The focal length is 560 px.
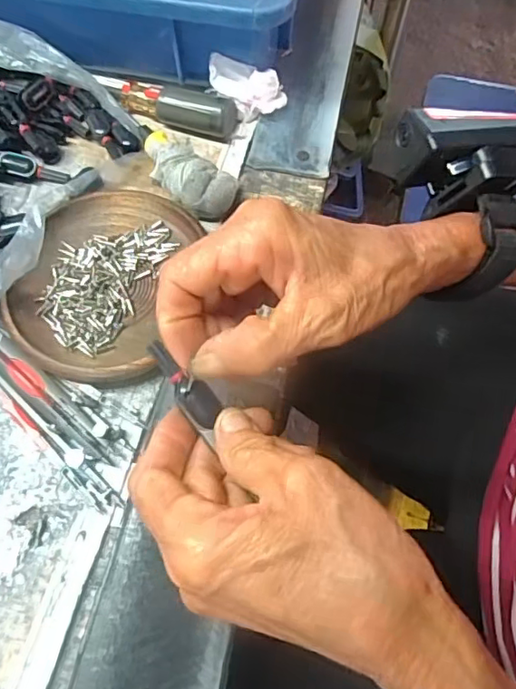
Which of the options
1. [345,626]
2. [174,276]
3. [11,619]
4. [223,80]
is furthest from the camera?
[223,80]

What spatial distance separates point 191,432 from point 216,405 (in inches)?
0.58

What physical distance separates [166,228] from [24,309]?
90 millimetres

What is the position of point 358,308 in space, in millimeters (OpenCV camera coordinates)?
(37, -15, 211)

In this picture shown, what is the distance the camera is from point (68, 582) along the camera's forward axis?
25.6 centimetres

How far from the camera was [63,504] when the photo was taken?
0.884ft

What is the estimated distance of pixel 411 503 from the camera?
455 millimetres

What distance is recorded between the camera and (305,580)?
17.0cm

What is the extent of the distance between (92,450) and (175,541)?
10.5 centimetres

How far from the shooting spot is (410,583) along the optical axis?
169mm

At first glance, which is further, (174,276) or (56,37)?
(56,37)

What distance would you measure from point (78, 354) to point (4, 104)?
0.600ft

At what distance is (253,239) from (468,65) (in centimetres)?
132.0

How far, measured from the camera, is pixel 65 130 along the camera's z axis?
1.159ft

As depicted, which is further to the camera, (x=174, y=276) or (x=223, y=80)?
(x=223, y=80)

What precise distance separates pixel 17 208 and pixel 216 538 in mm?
257

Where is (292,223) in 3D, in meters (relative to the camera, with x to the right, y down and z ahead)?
(0.012, -0.046, 0.202)

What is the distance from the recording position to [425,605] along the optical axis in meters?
0.168

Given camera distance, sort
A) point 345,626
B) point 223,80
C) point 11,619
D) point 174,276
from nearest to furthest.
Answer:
point 345,626, point 174,276, point 11,619, point 223,80

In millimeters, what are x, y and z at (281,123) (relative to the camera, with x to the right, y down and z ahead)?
(14, -146, 353)

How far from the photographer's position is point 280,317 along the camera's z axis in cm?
20.6

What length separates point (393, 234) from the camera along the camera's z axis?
0.226 metres
